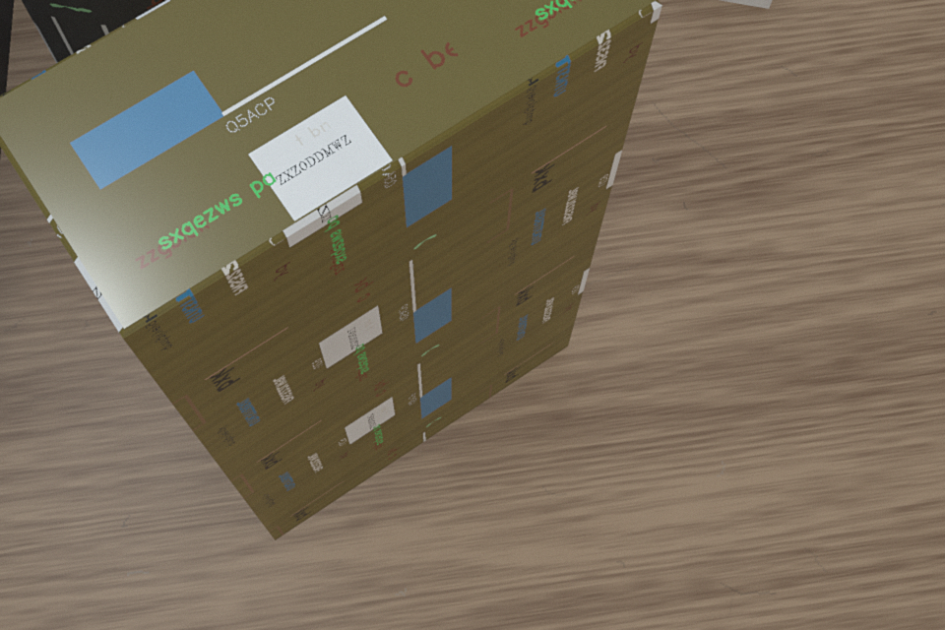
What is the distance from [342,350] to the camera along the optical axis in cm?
24.5

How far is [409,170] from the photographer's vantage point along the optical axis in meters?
0.194

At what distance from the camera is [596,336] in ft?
1.179

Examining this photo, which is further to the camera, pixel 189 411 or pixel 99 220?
pixel 189 411

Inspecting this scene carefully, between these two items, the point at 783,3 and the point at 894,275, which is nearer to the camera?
the point at 894,275

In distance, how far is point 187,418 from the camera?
225mm

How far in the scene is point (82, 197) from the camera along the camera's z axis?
0.188 meters

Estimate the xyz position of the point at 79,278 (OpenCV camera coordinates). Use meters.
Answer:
(-0.100, -0.009, 0.362)

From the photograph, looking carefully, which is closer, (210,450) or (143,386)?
(210,450)

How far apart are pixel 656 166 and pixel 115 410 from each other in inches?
5.95

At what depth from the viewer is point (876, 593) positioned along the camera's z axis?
341 millimetres

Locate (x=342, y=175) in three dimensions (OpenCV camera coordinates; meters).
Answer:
(-0.017, -0.018, 0.189)

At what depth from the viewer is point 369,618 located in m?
0.337

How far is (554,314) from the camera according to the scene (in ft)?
1.047

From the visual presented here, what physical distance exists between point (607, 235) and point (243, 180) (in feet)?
0.624

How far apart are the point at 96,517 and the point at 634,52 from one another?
7.76 inches

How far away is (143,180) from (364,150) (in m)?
0.029
